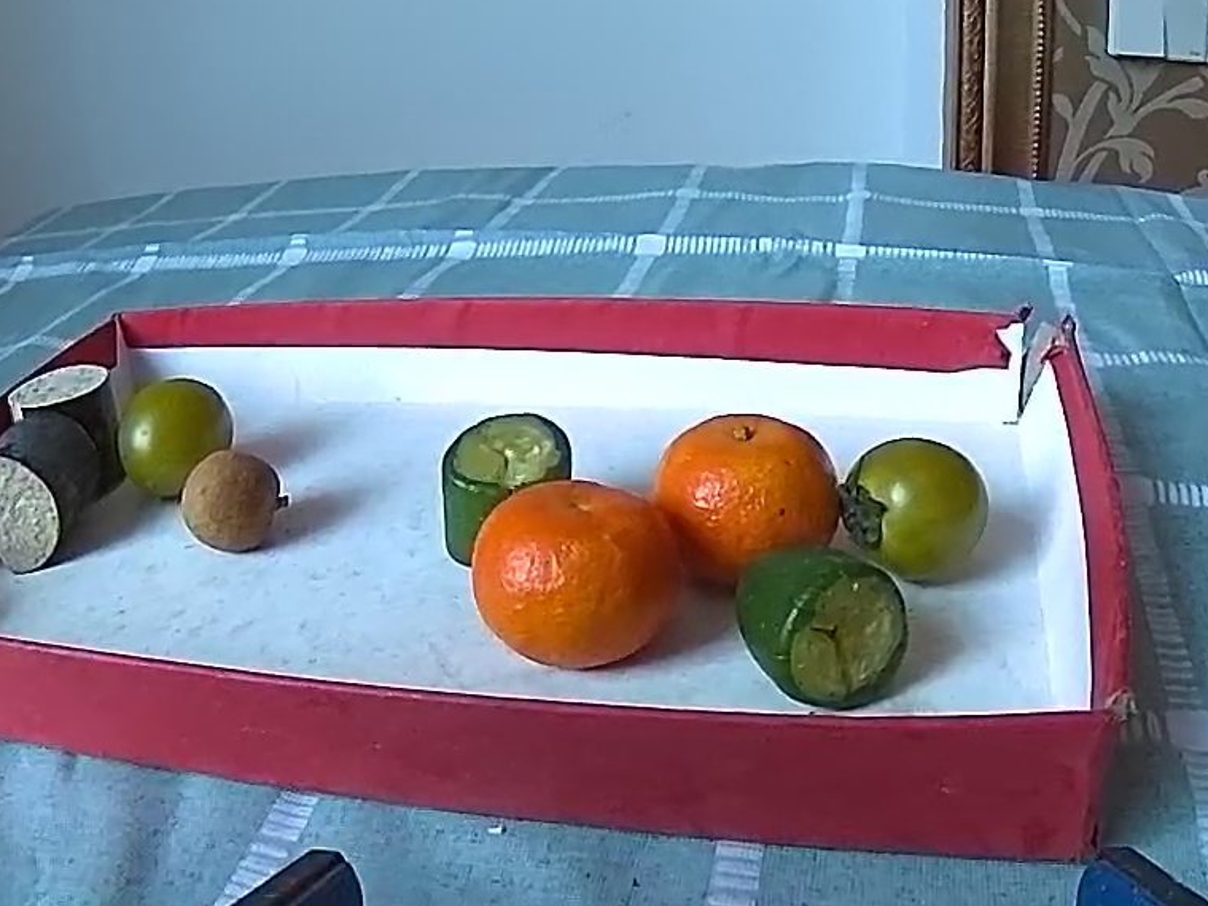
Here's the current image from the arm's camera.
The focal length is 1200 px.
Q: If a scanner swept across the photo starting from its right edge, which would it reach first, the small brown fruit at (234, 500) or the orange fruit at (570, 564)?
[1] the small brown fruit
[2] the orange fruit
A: 2
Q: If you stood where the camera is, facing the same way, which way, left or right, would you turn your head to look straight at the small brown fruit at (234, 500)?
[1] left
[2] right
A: 1
